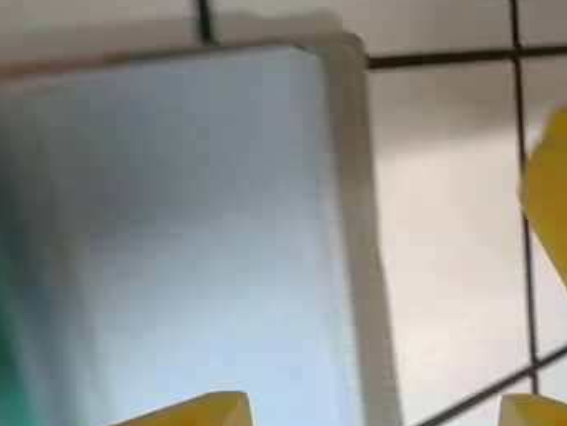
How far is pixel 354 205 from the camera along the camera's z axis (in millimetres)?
159

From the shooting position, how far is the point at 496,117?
18.6 cm

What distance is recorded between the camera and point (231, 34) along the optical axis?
0.140 meters

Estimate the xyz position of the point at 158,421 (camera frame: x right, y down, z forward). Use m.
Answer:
(-0.015, 0.026, 0.085)

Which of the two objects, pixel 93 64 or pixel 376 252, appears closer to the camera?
pixel 93 64

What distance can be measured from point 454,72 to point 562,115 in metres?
0.051

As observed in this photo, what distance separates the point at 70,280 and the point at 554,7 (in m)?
0.162

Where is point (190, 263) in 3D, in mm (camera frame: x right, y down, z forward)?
(-18, 10, 132)

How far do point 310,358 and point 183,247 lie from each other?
0.129ft

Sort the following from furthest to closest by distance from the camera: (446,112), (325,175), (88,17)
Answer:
(446,112)
(325,175)
(88,17)

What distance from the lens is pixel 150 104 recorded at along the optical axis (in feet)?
0.424

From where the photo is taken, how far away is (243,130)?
0.140 m

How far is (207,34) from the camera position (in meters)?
0.137

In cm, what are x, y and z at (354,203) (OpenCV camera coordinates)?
(1.7, -0.2, 15.9)

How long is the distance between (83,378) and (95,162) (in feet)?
0.125

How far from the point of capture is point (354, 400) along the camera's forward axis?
15.6 centimetres

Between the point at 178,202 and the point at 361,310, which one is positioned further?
the point at 361,310

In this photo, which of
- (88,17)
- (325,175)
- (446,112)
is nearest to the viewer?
(88,17)

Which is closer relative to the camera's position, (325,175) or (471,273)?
(325,175)

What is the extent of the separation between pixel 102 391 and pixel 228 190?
4.4 cm

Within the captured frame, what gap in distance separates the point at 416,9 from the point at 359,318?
0.080 metres

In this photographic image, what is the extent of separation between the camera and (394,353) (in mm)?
168

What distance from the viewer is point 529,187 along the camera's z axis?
4.98 inches
